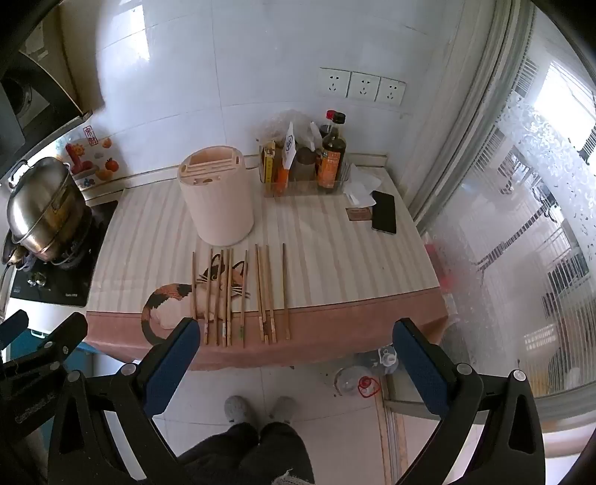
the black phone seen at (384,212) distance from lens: 644 millimeters.
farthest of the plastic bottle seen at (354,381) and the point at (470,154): The plastic bottle seen at (354,381).
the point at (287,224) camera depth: 608 millimeters.
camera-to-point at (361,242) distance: 593 millimeters.
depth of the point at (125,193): 652 millimeters.
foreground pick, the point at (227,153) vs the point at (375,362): The point at (227,153).
